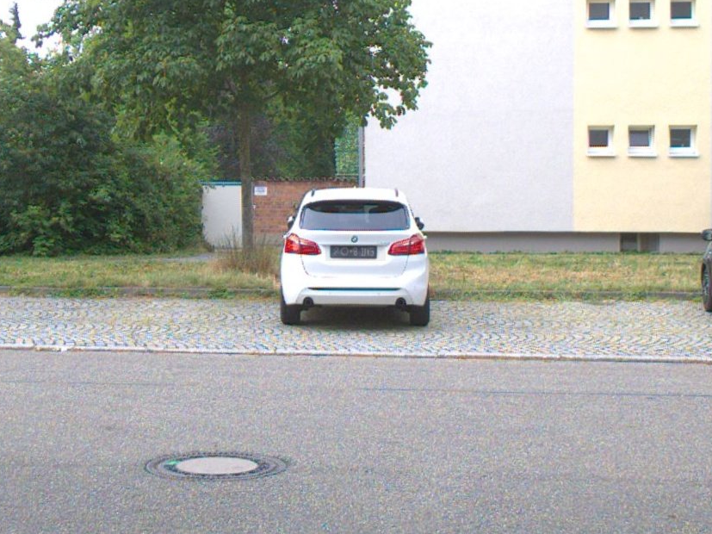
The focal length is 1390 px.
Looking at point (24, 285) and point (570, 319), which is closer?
point (570, 319)

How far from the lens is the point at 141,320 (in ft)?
54.3

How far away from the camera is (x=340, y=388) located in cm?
1043

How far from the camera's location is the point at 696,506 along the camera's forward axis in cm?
670

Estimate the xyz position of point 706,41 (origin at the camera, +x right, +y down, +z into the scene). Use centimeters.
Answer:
(783, -482, 3164)

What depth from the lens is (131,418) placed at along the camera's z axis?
29.2 feet

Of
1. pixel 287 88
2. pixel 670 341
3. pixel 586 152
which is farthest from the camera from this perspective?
pixel 586 152

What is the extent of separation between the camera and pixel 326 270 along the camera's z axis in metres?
16.2

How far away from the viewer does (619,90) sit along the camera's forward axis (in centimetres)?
3173

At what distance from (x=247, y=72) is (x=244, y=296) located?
13.4 feet

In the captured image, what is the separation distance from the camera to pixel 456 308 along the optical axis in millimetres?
18353

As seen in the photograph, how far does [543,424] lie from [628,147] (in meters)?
23.6

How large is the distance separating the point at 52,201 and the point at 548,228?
11.2m

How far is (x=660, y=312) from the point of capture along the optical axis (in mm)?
18155

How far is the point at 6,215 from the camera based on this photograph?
93.6 ft

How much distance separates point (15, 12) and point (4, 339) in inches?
2156

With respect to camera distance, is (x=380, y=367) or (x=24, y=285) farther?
(x=24, y=285)

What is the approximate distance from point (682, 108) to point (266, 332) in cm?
1852

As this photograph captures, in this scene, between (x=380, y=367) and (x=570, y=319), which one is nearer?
(x=380, y=367)

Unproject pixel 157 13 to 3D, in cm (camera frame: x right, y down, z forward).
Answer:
(-299, -364, 2064)

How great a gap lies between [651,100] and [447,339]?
58.7 ft

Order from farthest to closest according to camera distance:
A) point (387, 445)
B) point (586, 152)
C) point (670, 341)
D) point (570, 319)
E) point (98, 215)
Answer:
point (586, 152) → point (98, 215) → point (570, 319) → point (670, 341) → point (387, 445)

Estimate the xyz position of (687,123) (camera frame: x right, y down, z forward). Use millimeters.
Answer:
(7403, -3079, 31729)
